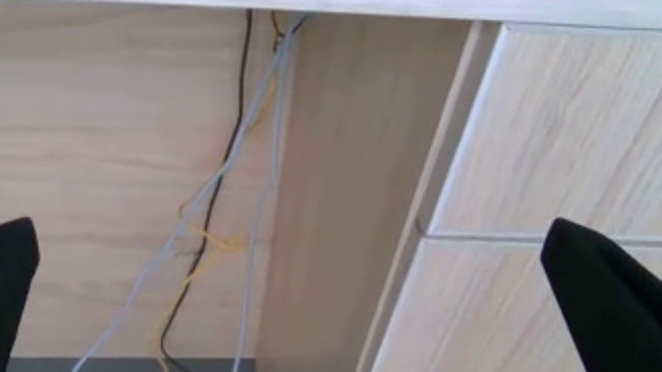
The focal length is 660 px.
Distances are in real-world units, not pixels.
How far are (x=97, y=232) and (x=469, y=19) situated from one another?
796 mm

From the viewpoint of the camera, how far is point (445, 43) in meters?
0.354

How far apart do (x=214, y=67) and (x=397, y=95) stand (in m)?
0.441

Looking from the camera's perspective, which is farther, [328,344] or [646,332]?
[328,344]

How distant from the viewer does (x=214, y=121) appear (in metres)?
0.868

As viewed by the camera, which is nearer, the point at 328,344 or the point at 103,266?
the point at 328,344

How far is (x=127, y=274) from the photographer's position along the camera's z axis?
103.3cm

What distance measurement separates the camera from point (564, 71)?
1.096ft

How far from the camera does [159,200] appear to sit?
3.090ft

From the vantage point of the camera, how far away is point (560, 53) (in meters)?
0.327

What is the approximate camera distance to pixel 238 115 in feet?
2.834

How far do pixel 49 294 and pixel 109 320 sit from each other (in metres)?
0.116

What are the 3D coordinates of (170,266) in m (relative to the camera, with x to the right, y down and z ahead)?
(-0.259, 0.131, 1.030)

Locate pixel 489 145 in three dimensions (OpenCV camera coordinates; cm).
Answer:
(8.0, -1.9, 35.9)

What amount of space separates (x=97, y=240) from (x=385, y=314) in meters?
0.663

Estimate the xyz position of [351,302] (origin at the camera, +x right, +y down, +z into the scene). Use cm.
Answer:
(1.5, 9.3, 51.9)

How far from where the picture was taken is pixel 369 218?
47.8cm

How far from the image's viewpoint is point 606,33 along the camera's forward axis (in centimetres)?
32.4

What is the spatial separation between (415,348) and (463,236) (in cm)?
11.6

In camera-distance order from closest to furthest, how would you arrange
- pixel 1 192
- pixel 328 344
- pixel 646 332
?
pixel 646 332 → pixel 328 344 → pixel 1 192

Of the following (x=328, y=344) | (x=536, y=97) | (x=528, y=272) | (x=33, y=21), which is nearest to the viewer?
(x=536, y=97)

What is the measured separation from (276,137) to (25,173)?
1.187ft
